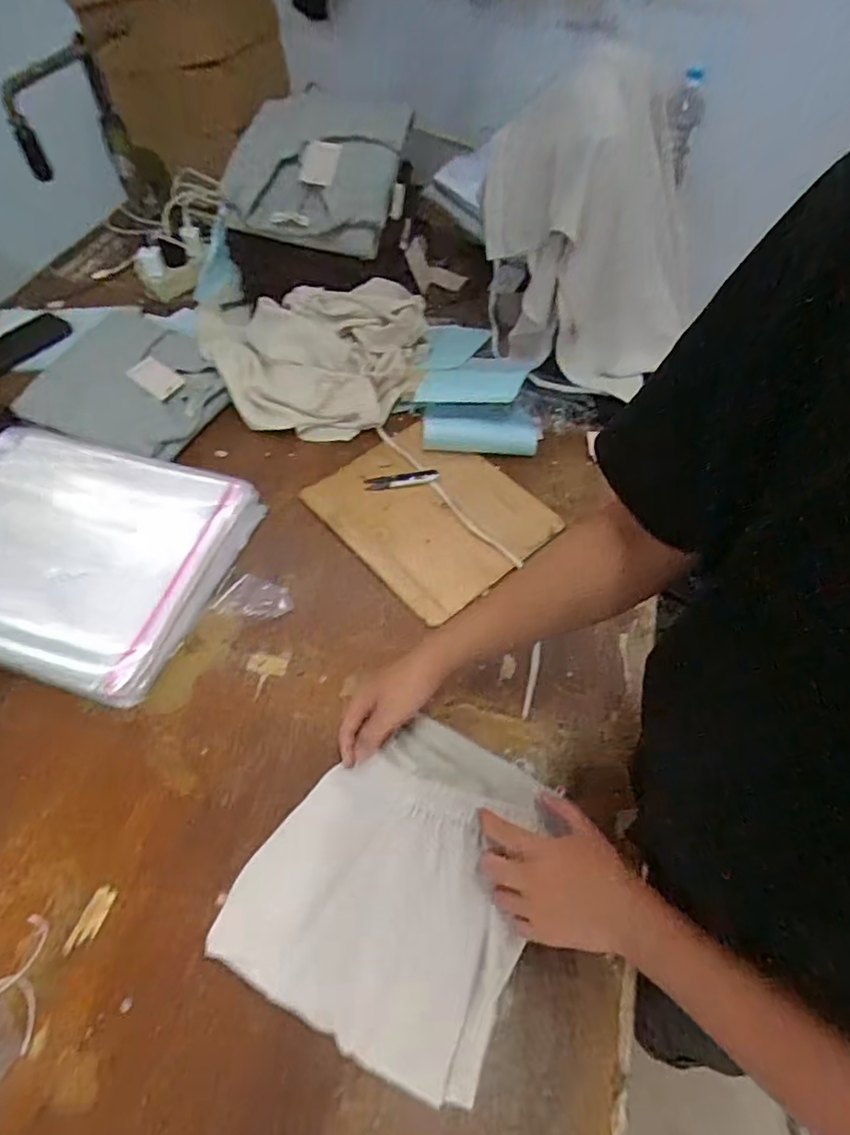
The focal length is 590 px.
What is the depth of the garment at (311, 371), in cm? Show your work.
Opposite edges: (198, 346), (425, 346)
Physical size ≈ 36.5 cm
Size in the image = 425 - 198 = 227 px
Distance from the camera = focal length * physical size / size in the image = 590 * 36.5 / 227 = 94.9 cm
